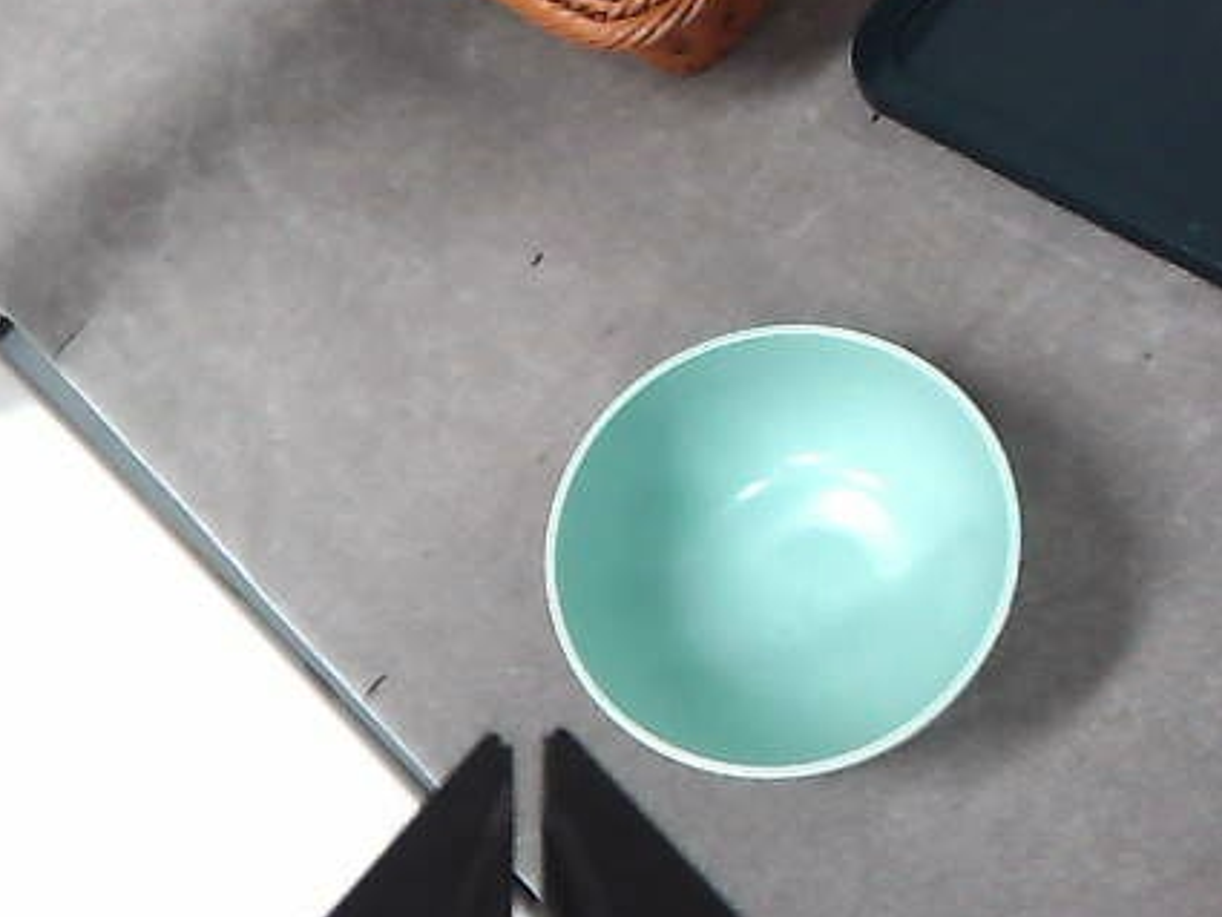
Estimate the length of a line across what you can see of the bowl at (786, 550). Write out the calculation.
Physical size ≈ 11.8 cm
Edge pixels: (547, 551), (1019, 551)
Size in pixels = 1019 − 547 = 472 px
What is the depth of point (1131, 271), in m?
0.370
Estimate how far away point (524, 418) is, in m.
0.435
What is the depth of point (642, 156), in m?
0.455
